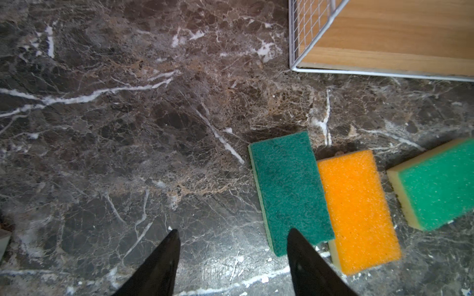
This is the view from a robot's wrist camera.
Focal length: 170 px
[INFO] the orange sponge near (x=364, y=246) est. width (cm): 6.9
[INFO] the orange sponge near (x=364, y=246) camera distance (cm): 18.3
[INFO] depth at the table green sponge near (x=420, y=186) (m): 0.195
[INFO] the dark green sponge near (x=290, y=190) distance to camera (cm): 18.4
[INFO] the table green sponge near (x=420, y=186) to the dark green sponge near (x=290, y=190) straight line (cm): 15.7
